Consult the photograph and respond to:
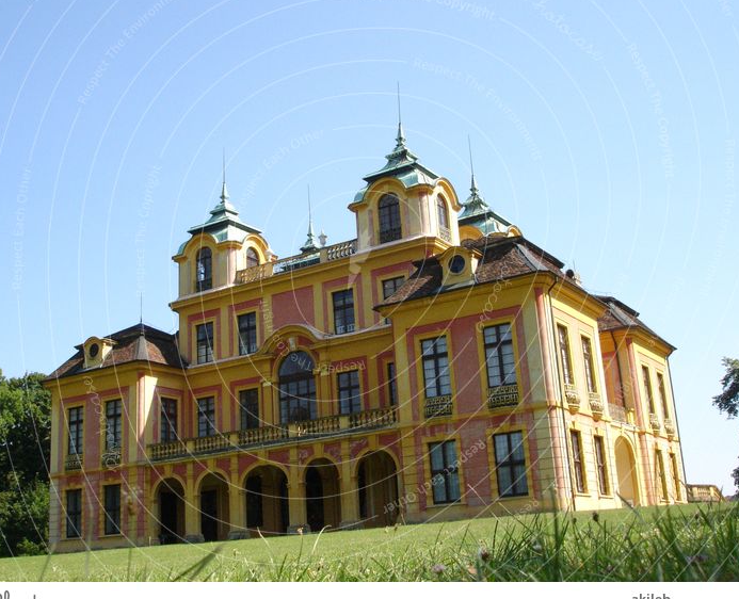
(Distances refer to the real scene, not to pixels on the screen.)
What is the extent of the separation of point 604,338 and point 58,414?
22.8 metres

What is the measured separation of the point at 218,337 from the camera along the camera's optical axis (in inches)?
1427

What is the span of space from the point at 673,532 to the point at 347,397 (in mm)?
28536

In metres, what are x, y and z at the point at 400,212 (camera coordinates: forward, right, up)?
(32.17, 1.14, 3.21)

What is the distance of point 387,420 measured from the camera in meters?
29.3

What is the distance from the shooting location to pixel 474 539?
6.48 meters

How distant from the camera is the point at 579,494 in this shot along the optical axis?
26.8m

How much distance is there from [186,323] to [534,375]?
669 inches

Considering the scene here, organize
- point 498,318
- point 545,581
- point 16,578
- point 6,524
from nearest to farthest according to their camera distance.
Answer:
point 545,581
point 16,578
point 498,318
point 6,524

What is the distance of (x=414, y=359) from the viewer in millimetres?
28173

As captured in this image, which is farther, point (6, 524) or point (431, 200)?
point (6, 524)

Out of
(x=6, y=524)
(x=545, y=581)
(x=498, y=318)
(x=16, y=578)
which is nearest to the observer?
(x=545, y=581)

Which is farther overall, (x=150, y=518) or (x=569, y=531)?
(x=150, y=518)

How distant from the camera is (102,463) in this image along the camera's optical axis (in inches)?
1376

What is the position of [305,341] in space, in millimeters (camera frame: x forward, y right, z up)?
(33463, -2460, -1618)

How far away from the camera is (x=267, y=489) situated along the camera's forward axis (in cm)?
3389

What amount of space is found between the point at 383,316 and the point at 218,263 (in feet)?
32.4

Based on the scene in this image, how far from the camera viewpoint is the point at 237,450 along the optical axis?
32.5 metres

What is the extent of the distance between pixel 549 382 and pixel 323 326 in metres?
10.3

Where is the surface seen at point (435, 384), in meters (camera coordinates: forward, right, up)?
(27.69, 2.10, -2.69)

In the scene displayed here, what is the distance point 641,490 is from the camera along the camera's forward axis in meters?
32.5

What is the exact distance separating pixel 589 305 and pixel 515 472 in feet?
23.4

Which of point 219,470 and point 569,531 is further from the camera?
point 219,470
